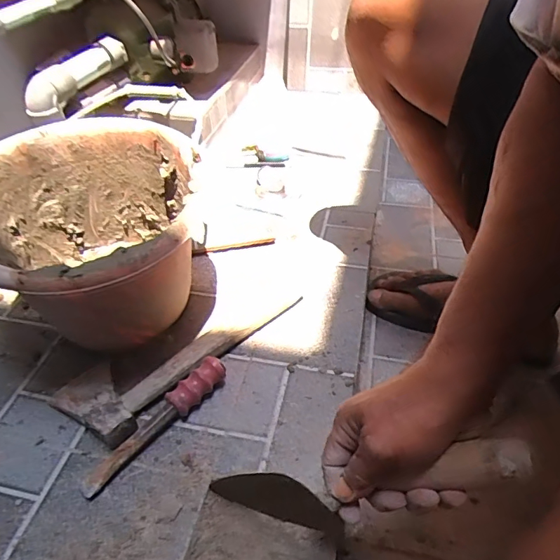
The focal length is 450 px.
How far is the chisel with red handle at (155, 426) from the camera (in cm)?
48.2
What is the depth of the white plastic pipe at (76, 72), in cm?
79.7
